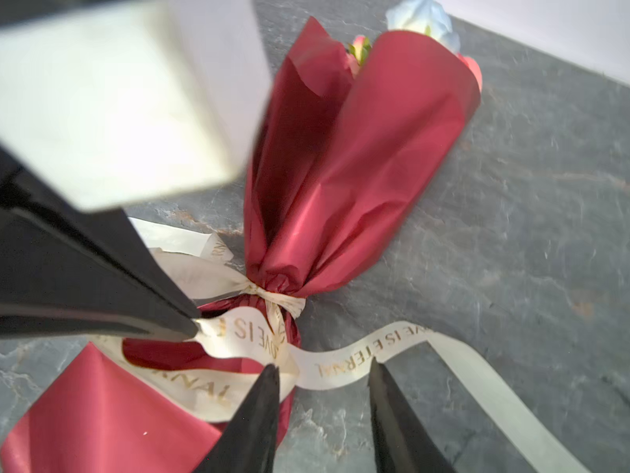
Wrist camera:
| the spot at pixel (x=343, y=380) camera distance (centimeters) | 21.4 |
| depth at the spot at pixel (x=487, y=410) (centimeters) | 20.2 |
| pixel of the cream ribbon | (x=350, y=360) |
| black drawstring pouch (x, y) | Black drawstring pouch not visible |
